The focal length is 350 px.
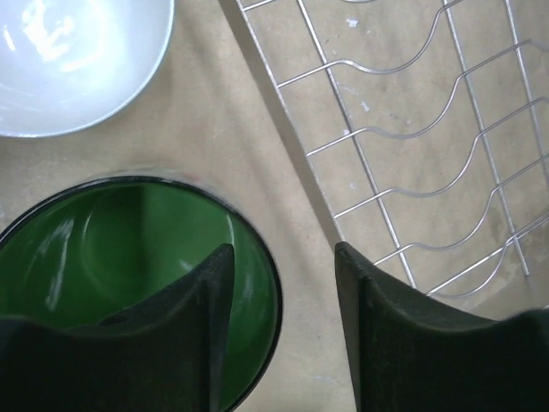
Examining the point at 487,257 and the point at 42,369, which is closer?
the point at 42,369

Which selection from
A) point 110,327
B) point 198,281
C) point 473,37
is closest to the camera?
point 110,327

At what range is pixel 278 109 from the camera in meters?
0.227

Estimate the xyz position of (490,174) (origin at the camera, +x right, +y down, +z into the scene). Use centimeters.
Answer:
(17.4, -2.6, 27.5)

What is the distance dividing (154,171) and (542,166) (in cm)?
30.8

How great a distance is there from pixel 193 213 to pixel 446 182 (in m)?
0.192

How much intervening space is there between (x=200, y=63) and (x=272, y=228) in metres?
0.114

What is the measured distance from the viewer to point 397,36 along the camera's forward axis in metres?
0.238

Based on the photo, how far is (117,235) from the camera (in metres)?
0.208

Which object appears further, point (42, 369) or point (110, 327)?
point (110, 327)

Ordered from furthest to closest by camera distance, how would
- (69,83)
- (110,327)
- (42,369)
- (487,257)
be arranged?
(487,257)
(69,83)
(110,327)
(42,369)

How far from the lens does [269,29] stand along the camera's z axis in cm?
21.8

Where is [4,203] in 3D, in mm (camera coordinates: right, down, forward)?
(-154, -1, 201)

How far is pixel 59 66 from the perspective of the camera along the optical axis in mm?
188

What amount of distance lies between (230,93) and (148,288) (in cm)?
13.1

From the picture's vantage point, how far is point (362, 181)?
0.819 feet

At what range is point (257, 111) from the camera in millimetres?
224

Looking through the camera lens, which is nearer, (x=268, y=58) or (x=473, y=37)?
(x=268, y=58)

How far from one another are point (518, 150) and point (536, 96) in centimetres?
4.4

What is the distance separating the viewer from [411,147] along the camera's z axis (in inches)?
10.02

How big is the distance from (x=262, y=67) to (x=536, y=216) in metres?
0.265

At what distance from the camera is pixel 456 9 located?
244 mm

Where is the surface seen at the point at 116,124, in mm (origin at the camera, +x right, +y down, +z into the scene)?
(-93, -48, 207)
